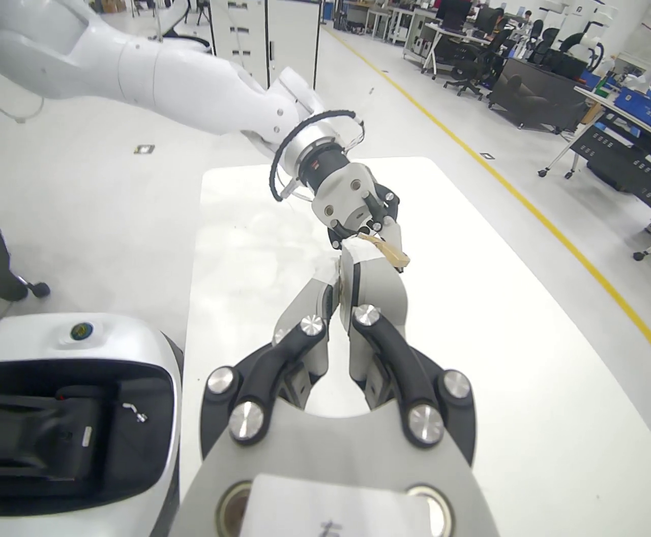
Q: I want to know how far the bare tabletop at column 507, row 355 is from the camera. Round it.
A: 34cm
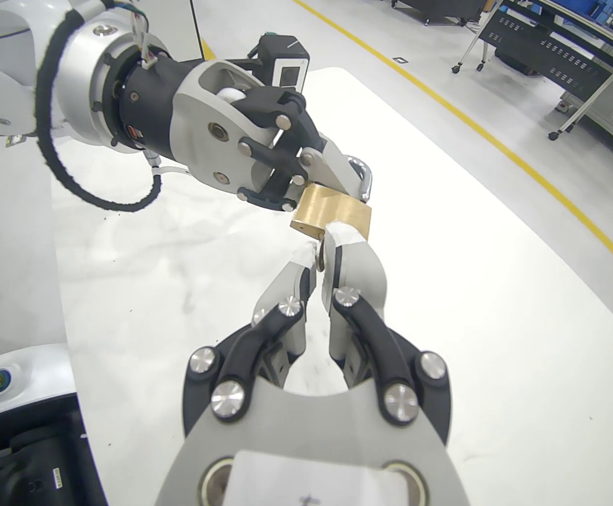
Q: I want to know how far the brass lock at column 332, row 213 is from the camera. Round it.
A: 14cm
